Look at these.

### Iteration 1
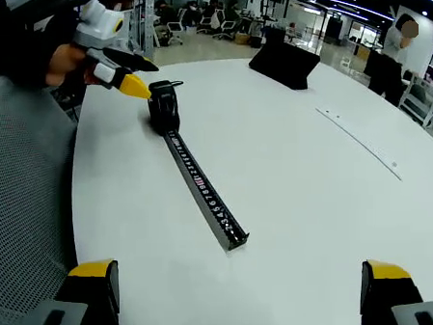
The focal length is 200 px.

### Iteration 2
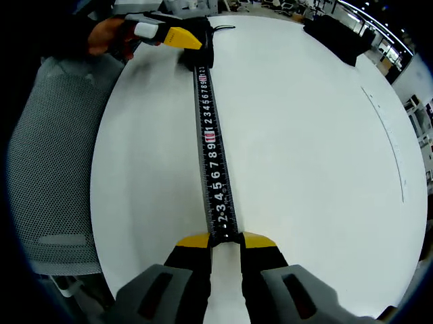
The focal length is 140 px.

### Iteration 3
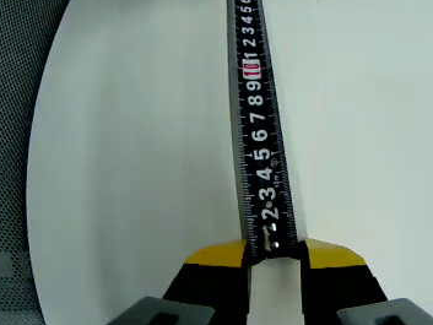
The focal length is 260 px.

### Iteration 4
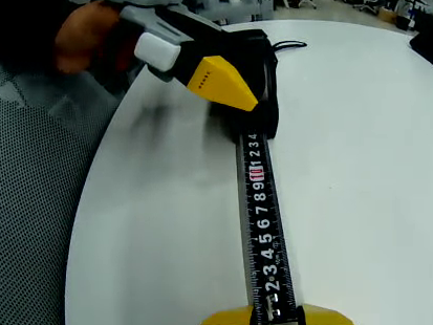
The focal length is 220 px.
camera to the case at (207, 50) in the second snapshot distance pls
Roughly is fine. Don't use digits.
one hundred fifty-eight millimetres
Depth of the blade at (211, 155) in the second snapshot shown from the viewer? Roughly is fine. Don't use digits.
one hundred thirty-three millimetres
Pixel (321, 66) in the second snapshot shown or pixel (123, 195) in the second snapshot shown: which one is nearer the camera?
pixel (123, 195) in the second snapshot shown
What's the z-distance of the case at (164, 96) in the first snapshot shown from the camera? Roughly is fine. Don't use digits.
three hundred thirty millimetres
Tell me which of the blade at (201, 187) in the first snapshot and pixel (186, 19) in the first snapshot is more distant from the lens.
pixel (186, 19) in the first snapshot
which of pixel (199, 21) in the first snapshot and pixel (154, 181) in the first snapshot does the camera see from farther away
pixel (199, 21) in the first snapshot
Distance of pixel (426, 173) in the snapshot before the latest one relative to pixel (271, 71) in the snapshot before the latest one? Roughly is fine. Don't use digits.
one hundred twelve millimetres
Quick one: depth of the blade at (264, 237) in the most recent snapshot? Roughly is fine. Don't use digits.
one hundred twenty-two millimetres
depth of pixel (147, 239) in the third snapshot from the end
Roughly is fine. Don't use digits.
one hundred twenty-four millimetres
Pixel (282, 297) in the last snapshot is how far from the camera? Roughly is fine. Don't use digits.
ninety-seven millimetres
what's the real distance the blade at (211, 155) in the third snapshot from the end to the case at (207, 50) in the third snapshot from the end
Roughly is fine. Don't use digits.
one hundred fifty-nine millimetres
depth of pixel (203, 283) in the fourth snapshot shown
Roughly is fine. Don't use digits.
one hundred twenty-eight millimetres
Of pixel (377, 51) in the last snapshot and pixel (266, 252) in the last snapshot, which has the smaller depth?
pixel (266, 252) in the last snapshot
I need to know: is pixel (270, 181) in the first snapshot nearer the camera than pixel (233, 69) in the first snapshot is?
yes
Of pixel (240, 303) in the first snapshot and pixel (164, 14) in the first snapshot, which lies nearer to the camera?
pixel (240, 303) in the first snapshot
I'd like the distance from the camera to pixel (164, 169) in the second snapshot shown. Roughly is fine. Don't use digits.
one hundred forty-five millimetres
